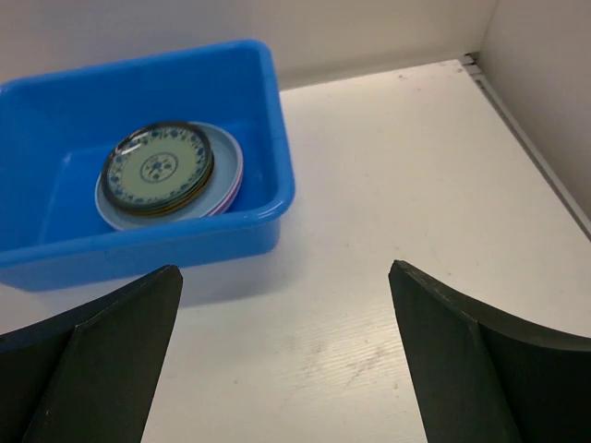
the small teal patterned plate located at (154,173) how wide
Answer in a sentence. The small teal patterned plate located at (154,173) is roughly 15.1cm across.
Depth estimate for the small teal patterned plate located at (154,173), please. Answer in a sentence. Measured from the camera, the small teal patterned plate located at (154,173) is 48.7cm away.
